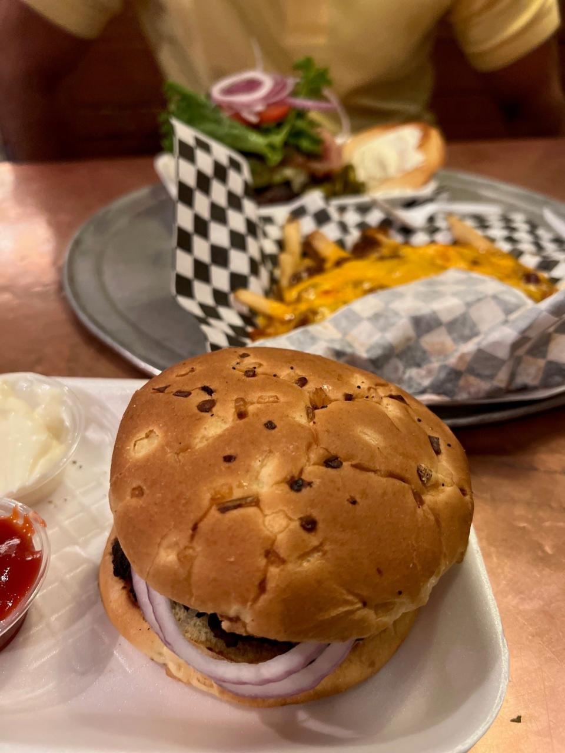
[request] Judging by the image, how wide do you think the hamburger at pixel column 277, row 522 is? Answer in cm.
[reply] approx. 11.4 cm
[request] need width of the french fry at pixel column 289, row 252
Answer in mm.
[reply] approx. 12 mm
